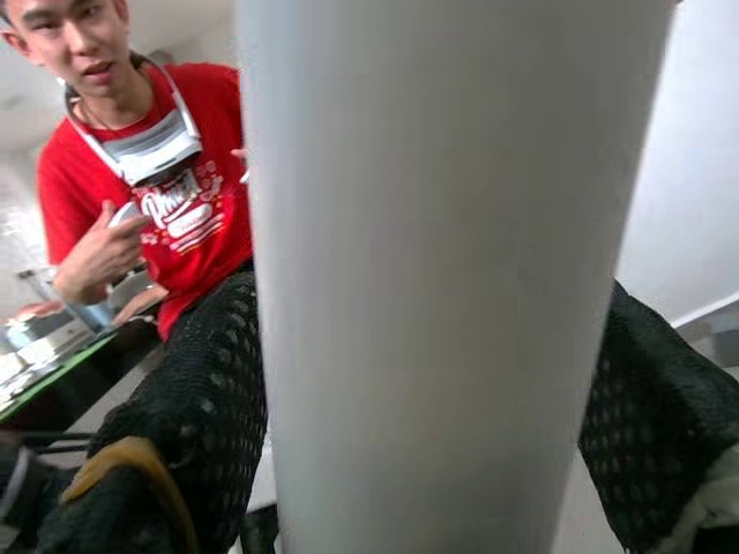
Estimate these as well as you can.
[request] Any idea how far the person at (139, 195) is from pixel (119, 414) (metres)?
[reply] 0.984 metres
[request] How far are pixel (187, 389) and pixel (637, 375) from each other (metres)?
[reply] 0.060 metres
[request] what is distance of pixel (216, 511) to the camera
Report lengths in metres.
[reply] 0.062 metres
